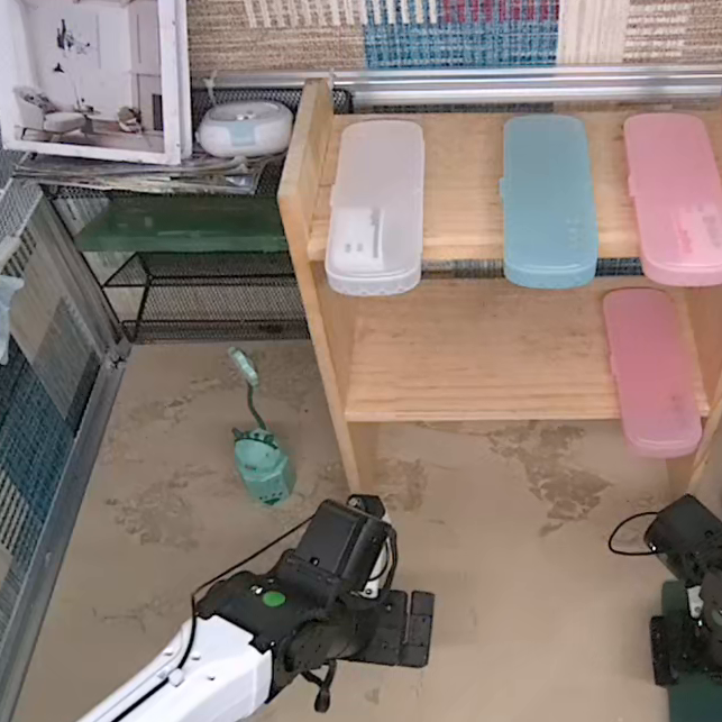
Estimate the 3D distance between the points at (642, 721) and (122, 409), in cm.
78.1
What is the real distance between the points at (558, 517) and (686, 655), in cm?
27.5
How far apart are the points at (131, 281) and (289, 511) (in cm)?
42.2
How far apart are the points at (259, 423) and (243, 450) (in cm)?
3.9
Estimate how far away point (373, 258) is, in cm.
66.4
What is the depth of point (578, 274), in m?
0.66
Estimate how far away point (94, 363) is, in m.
1.25
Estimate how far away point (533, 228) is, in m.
0.68
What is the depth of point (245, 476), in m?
1.01
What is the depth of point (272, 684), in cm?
57.5
